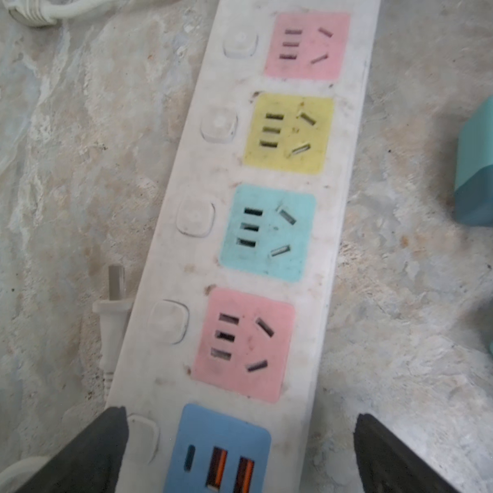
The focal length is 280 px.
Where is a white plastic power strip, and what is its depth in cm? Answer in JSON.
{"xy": [154, 385], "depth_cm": 11.2}
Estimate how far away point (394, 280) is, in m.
0.13
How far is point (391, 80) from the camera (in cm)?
14.6
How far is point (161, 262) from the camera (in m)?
0.12
